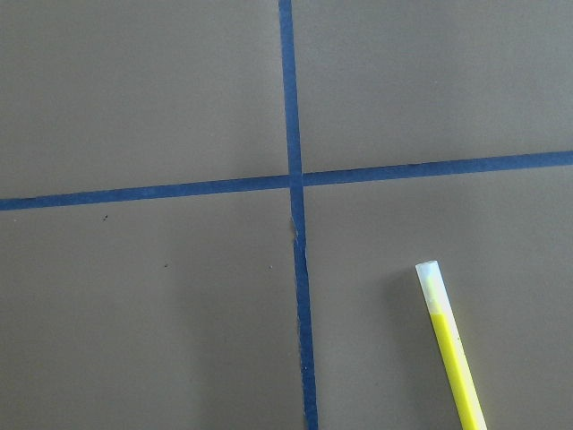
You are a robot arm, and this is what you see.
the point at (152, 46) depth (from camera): 34.1 centimetres
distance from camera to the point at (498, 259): 30.1 centimetres
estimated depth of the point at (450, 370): 29.5 centimetres
